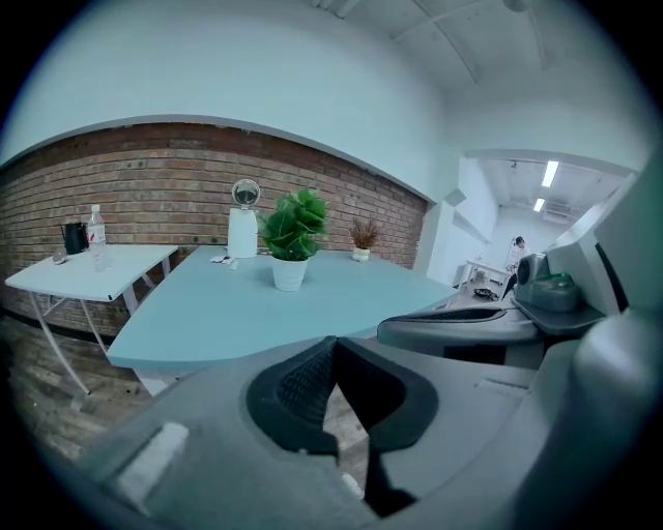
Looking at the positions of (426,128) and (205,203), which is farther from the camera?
(426,128)

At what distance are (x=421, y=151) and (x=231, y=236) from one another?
1.692 metres

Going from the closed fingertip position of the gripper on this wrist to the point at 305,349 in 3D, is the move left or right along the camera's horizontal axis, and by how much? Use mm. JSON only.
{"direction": "left", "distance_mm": 24}

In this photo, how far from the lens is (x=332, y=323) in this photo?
32.5 cm

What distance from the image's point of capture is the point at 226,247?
73.0 cm

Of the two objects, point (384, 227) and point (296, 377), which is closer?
point (296, 377)

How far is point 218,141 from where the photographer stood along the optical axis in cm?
59.0

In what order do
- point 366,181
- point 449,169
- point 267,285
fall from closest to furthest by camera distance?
point 267,285, point 366,181, point 449,169

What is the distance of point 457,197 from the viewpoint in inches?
57.81

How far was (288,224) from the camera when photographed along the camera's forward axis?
36.4 centimetres

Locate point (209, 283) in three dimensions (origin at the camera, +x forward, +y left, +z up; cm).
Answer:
(37.5, 34.9, -5.9)

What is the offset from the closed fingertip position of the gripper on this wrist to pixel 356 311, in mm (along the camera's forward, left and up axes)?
(279, -54, -72)

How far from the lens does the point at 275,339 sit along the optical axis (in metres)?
0.252

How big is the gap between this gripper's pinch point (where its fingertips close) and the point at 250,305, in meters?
0.296

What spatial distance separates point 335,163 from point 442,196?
1.325 m

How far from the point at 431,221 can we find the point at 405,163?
2.672 ft

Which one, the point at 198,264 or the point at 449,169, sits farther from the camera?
the point at 449,169

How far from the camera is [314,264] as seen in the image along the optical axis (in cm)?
72.1

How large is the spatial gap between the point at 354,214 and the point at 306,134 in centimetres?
65.2

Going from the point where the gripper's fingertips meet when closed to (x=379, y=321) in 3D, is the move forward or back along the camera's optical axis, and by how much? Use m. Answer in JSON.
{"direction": "forward", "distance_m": 0.247}

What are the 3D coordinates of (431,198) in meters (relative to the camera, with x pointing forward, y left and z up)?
(1.441, -1.054, 0.690)

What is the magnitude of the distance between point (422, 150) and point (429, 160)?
0.525 feet

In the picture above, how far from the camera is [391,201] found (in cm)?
132.2

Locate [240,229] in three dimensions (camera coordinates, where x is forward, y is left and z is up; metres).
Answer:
(0.601, 0.390, 0.142)

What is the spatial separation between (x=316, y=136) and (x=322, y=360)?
3.315 feet

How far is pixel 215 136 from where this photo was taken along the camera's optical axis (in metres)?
0.572

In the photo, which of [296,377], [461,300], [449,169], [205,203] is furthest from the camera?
[461,300]
